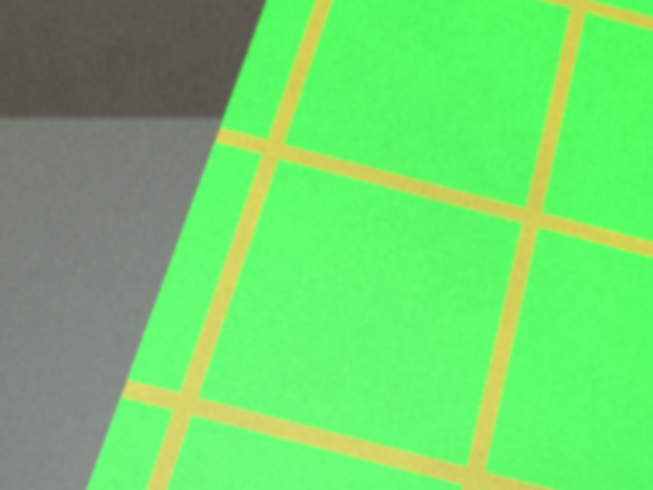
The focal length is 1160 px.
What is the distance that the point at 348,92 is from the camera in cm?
25.9

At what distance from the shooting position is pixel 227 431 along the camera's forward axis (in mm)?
230

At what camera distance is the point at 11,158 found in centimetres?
25.2

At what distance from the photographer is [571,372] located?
23.5cm

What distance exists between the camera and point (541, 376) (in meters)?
0.235

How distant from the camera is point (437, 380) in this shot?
0.234 metres
